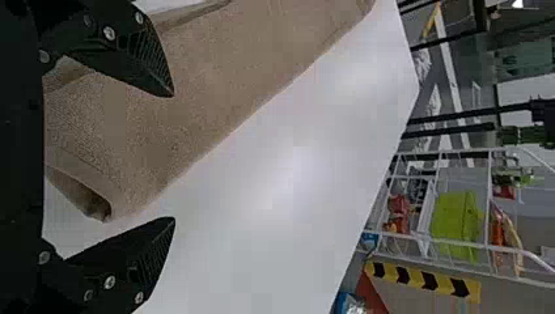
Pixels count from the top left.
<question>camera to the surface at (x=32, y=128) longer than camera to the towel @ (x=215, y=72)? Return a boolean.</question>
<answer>False</answer>
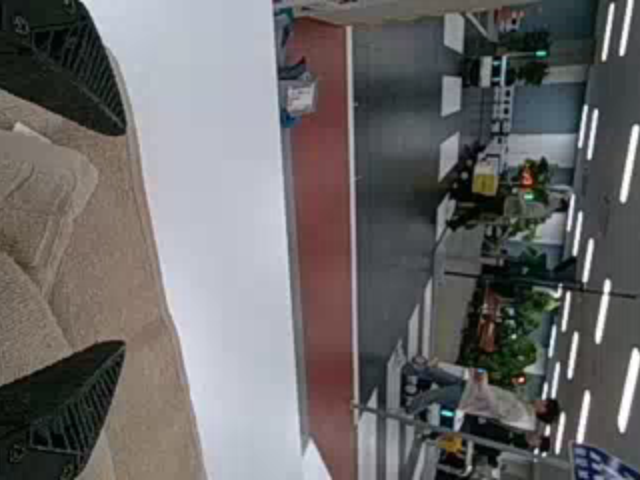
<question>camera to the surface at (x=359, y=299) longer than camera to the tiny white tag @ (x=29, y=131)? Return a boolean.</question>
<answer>True</answer>
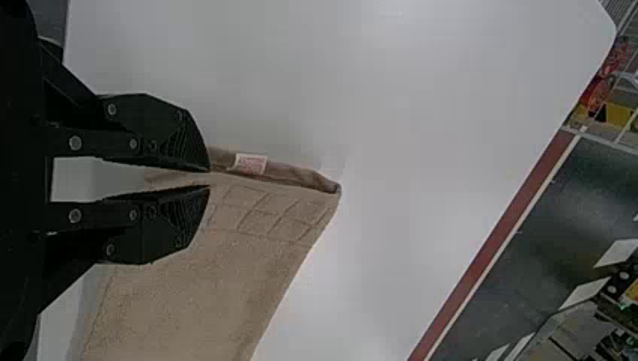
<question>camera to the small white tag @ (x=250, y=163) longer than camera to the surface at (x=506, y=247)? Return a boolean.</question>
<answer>False</answer>
